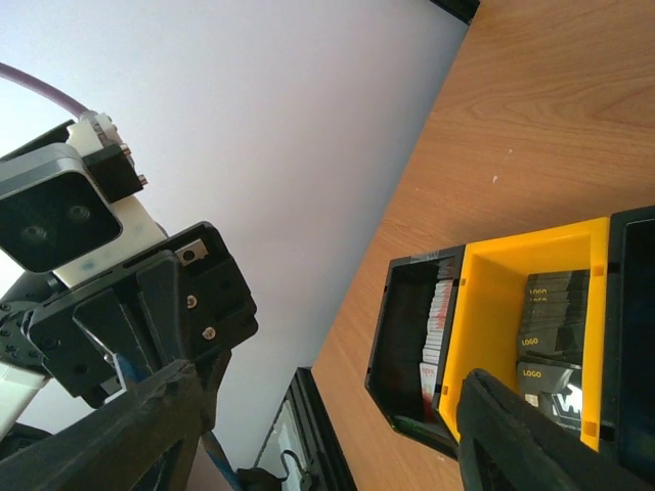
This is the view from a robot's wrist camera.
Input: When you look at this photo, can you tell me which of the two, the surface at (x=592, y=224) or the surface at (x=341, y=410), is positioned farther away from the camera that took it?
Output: the surface at (x=341, y=410)
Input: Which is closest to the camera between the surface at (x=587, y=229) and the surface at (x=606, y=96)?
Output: the surface at (x=587, y=229)
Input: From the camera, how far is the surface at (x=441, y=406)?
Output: about 30.7 centimeters
